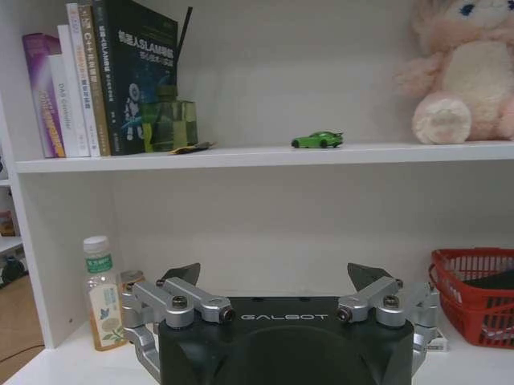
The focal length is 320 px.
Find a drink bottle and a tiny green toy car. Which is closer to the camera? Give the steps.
Drink bottle: at (101, 293), depth ≈ 54.5 cm
Tiny green toy car: at (317, 140), depth ≈ 47.3 cm
Comparison: 47.3 < 54.5
Closer to the camera: tiny green toy car
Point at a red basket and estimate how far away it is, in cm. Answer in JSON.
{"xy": [478, 293], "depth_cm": 49.8}
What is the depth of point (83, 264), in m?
0.655
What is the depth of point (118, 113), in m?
0.516
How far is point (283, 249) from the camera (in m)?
0.719
